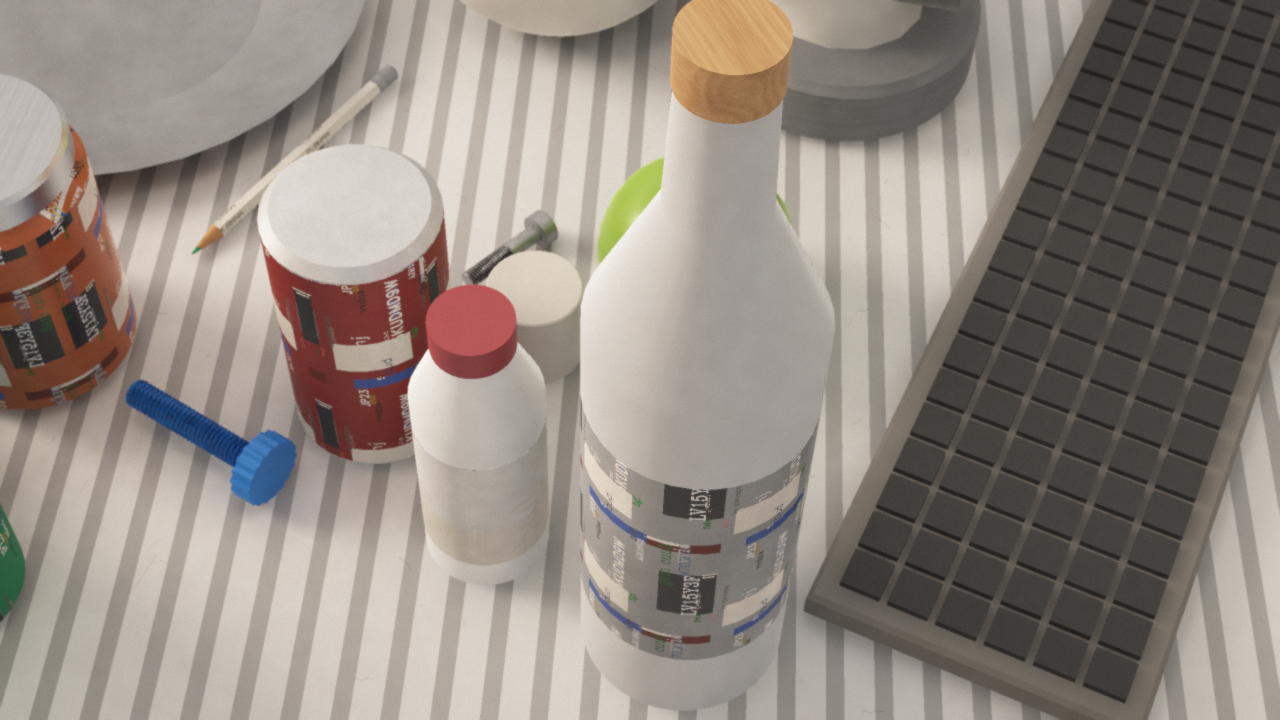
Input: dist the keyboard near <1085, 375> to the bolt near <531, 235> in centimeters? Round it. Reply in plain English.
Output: roughly 24 cm
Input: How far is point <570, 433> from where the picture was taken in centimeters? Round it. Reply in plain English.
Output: The depth is 75 cm.
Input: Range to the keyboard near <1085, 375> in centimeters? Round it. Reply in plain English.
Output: Looks like 76 cm.
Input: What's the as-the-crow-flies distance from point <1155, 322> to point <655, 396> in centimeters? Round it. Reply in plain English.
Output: Approximately 32 cm.
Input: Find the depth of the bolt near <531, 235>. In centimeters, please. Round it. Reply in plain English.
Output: Approximately 80 cm.
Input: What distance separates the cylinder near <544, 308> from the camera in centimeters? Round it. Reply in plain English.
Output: Around 74 cm.
